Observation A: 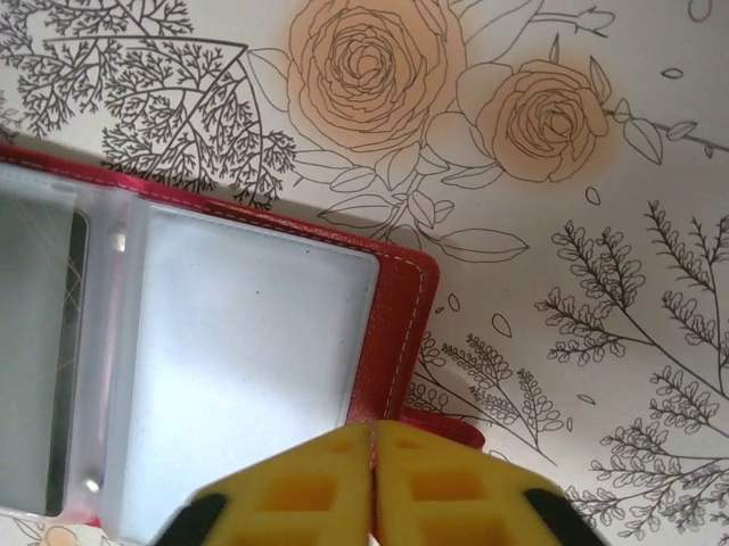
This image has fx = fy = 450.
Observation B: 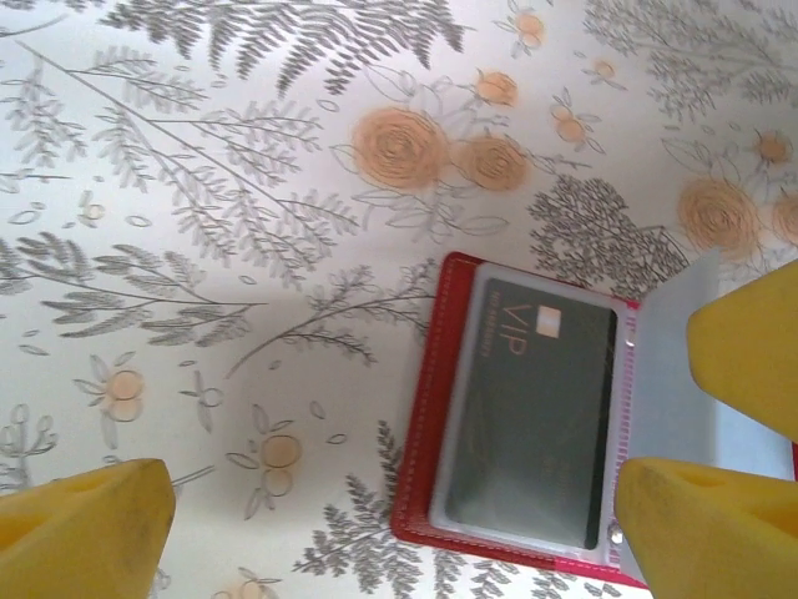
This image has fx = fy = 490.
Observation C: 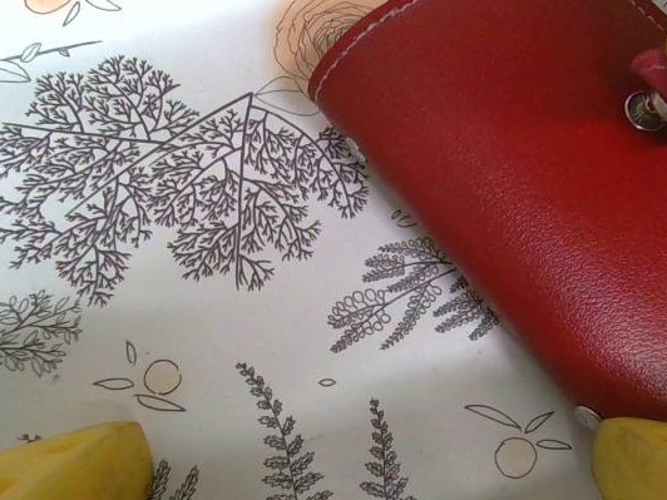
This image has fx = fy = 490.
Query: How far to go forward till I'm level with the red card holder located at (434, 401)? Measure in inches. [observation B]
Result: 2.8 in.
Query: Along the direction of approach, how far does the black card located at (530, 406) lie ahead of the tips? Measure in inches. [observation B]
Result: 2.7 in.
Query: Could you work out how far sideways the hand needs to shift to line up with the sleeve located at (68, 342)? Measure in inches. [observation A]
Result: Left 3.2 in.
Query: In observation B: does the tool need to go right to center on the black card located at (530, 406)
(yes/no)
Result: Yes.
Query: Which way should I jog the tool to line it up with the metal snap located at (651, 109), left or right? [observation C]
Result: Right.
